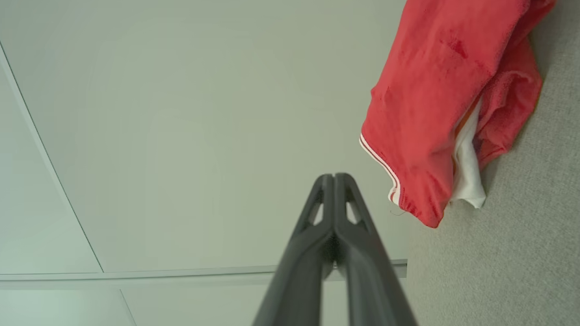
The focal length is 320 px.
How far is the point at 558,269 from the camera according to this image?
14.7 centimetres

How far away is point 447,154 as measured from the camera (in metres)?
0.209

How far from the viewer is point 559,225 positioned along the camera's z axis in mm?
145

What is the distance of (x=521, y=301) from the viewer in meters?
0.175

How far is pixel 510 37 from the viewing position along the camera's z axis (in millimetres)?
154

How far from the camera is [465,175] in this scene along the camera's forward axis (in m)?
0.212

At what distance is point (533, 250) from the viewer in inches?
6.44

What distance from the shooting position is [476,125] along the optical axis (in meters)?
0.194
